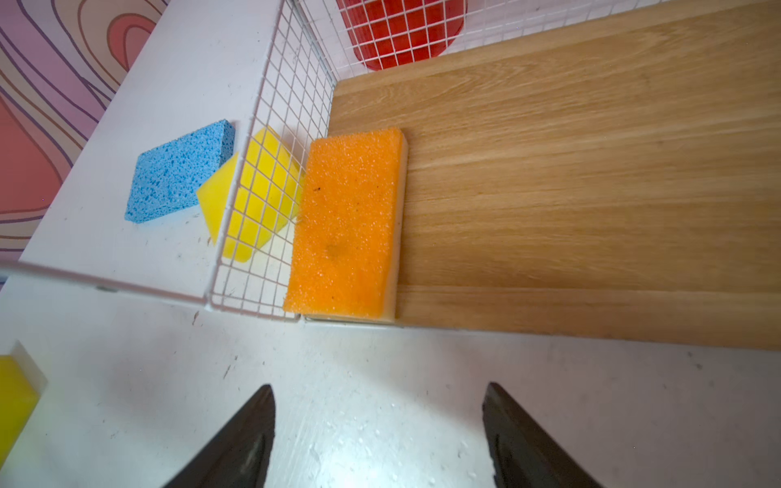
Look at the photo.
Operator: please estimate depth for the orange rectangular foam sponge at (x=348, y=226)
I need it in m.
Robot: About 0.169 meters
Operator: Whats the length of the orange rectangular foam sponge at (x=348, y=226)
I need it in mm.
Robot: About 115 millimeters
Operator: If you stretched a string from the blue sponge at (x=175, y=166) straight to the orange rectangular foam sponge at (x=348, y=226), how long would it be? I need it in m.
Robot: About 0.222 meters
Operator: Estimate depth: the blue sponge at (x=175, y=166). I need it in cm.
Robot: About 27.6 centimeters
